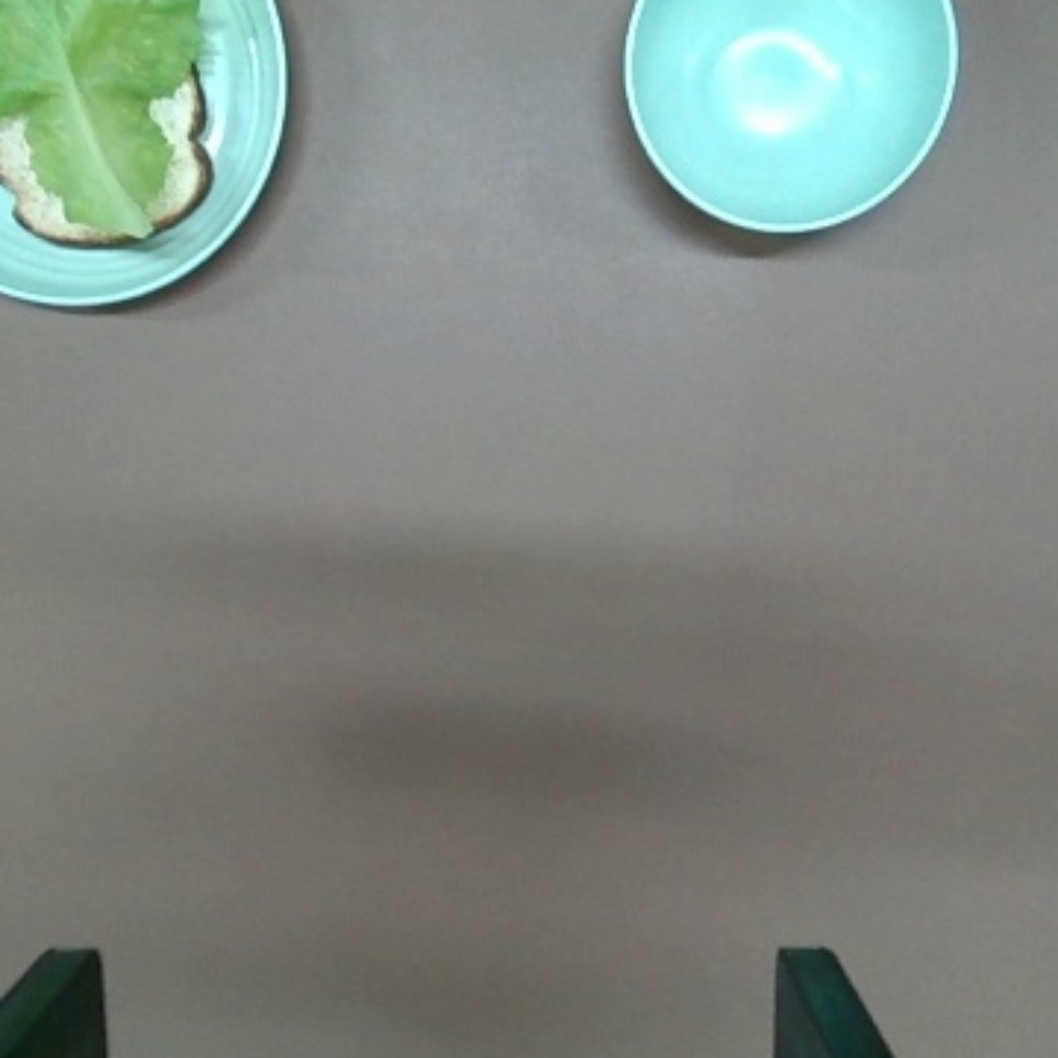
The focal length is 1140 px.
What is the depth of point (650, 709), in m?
0.57
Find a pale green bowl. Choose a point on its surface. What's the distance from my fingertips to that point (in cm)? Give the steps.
Where the fingertips would meet: at (443, 975), depth ~ 16.4 cm
Pale green bowl: at (789, 54), depth ~ 50.3 cm
Ahead = object depth - fingertip depth = 50.3 - 16.4 = 33.9 cm
Right of the fingertips ~ 13.2 cm
Down from the fingertips ~ -28.0 cm
Distance = sqrt(ahead**2 + right**2 + down**2) = sqrt(33.9**2 + 13.2**2 + (-28.0)**2) = 45.9 cm
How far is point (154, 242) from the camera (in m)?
0.52
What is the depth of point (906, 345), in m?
0.54
